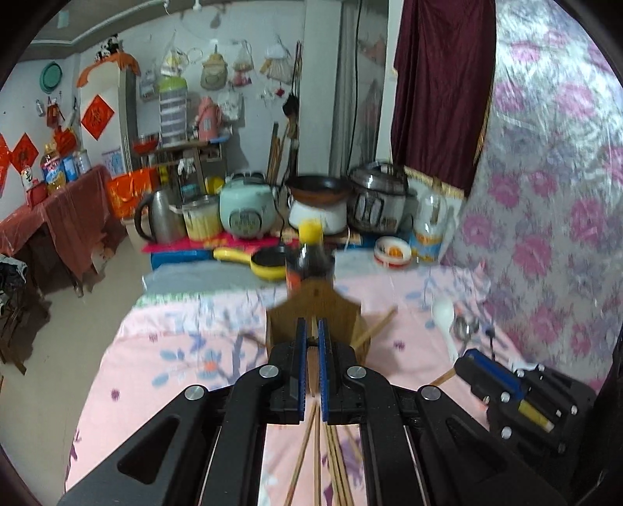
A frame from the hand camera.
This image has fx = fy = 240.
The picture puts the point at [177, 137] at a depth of 152 cm.
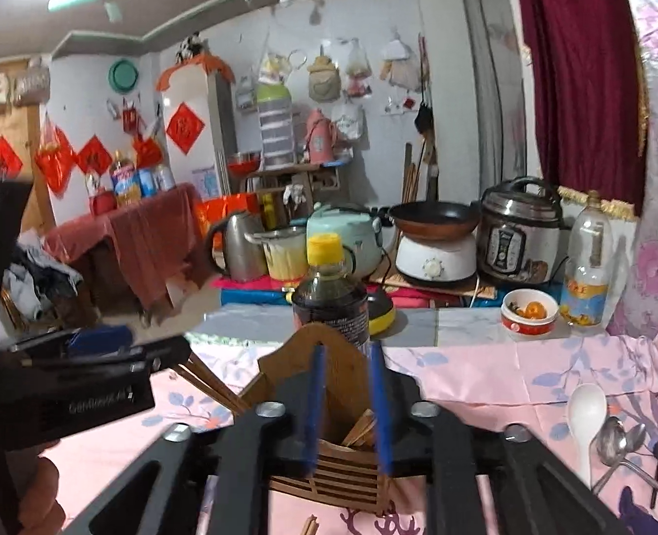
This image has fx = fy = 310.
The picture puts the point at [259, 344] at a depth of 61 cm.
